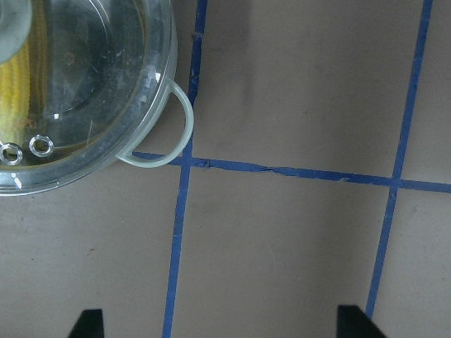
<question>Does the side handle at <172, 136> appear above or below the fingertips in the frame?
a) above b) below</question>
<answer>a</answer>
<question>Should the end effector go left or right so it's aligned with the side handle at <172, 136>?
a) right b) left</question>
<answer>b</answer>
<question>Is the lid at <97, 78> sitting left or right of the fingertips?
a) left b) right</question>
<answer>a</answer>
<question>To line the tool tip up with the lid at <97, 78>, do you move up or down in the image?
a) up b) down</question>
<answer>a</answer>
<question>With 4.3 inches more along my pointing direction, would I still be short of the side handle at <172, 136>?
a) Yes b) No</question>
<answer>a</answer>
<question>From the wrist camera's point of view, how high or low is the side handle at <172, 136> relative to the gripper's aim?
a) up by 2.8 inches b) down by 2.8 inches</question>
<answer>a</answer>
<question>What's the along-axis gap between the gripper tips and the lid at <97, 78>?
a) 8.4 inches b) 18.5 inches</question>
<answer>a</answer>
